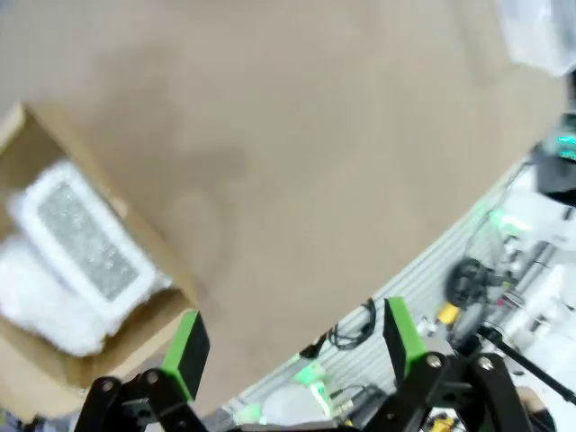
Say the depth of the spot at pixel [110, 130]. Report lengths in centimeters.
It's 28.4 centimeters away.

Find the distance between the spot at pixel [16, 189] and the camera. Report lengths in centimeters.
Looks like 25.5 centimeters.

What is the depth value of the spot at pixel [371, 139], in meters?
Maybe 0.401 meters.

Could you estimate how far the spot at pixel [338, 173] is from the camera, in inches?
Around 15.7 inches.

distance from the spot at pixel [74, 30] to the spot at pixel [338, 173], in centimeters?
Around 34.6 centimeters.

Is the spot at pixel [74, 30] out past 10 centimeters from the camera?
yes

